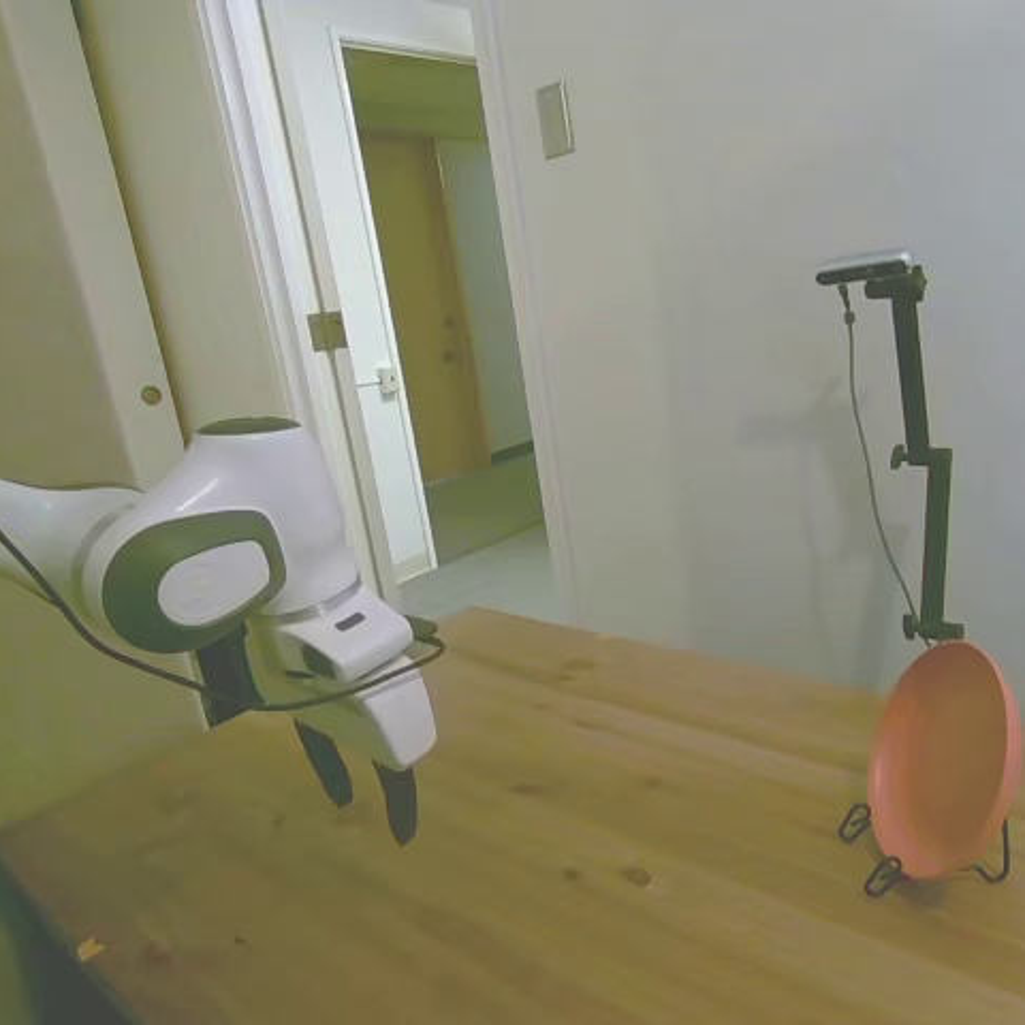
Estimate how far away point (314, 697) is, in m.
0.650
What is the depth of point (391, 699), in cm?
59.0
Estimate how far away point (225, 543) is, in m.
0.522
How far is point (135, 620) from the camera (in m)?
0.501
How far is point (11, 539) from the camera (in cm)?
54.3
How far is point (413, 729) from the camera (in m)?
0.602
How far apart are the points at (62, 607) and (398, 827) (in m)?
0.293
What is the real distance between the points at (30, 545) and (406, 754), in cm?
28.6
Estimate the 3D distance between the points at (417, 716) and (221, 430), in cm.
24.0
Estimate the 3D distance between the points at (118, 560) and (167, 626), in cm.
4.8
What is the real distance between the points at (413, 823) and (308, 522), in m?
0.270
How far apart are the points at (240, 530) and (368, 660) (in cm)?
12.4
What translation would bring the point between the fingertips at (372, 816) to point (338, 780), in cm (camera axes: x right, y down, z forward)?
-3.4, -2.5, 1.7
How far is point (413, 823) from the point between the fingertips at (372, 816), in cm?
5.1
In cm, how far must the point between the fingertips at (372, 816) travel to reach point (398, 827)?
5.4
